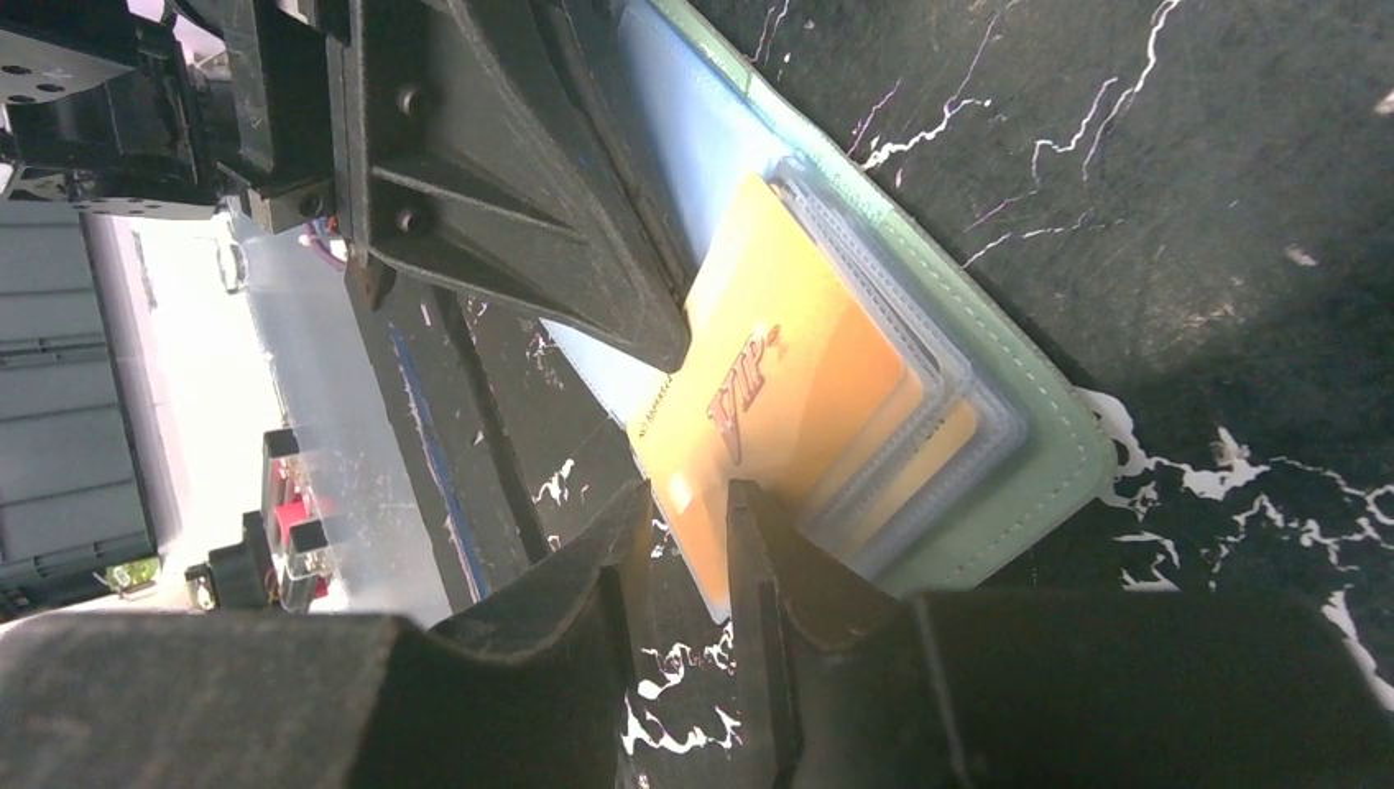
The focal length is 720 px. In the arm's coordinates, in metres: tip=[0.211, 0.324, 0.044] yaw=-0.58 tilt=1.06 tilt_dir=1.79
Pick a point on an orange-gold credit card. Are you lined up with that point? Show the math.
Orange-gold credit card: pixel (791, 395)
Spot straight below the gripper: (725, 469)
Gap right in the image: about 0.020 m
Gap up in the image: about 0.020 m
Image right, in the arm's axes = (cos(yaw), sin(yaw)) = (cos(-0.58), sin(-0.58)) = (0.836, -0.548)
Image up, in the arm's axes = (-sin(yaw), cos(yaw)) = (0.548, 0.836)
Move = gap right * image right + gap up * image up = 0.020 * (0.836, -0.548) + 0.020 * (0.548, 0.836) = (0.028, 0.006) m
Target = tip + move = (0.211, 0.324) + (0.028, 0.006) = (0.239, 0.330) m
Length of the move = sqrt(0.028^2 + 0.006^2) = 0.029 m
Lined up (within 0.02 m)? 0.029 >= 0.02, so no
